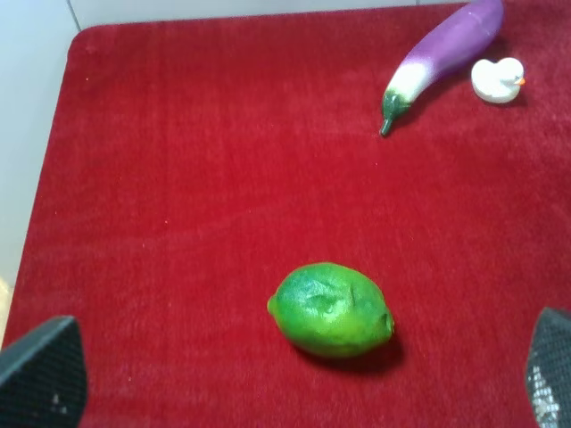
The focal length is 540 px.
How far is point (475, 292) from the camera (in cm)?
42.6
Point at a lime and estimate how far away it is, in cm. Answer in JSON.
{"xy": [327, 308], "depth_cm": 35.5}
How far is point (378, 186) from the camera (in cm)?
48.7
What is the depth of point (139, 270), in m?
0.440
